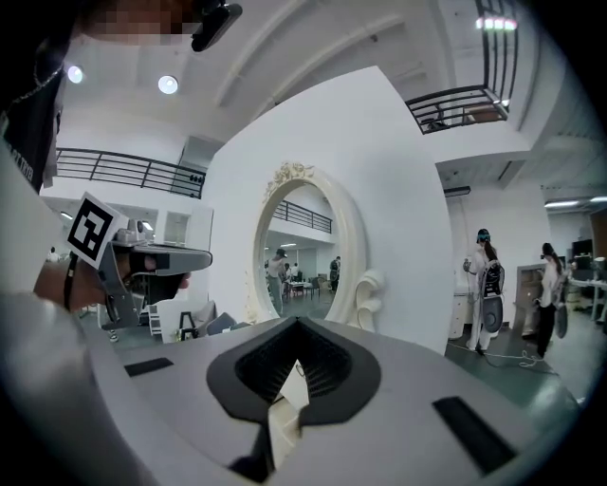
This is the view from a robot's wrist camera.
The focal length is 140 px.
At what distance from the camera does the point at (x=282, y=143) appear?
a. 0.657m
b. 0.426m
a
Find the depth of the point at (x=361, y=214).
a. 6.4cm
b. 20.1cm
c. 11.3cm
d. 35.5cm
d
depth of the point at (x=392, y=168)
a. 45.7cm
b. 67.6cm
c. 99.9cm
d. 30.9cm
d
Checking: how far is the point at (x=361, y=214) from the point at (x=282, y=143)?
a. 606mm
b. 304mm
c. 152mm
a
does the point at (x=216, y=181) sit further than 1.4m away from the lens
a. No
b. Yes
b
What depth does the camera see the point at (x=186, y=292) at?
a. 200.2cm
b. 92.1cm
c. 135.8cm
c
